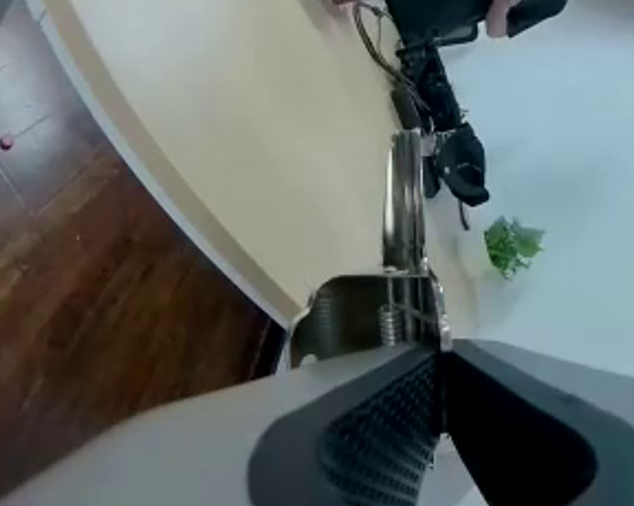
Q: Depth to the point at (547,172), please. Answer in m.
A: 0.902 m
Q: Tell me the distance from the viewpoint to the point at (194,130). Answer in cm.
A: 22.1 cm
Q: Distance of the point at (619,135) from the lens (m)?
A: 0.776 m
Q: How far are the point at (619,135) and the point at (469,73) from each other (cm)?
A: 111.1 cm
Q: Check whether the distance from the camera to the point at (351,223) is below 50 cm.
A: yep
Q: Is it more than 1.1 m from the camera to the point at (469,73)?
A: yep
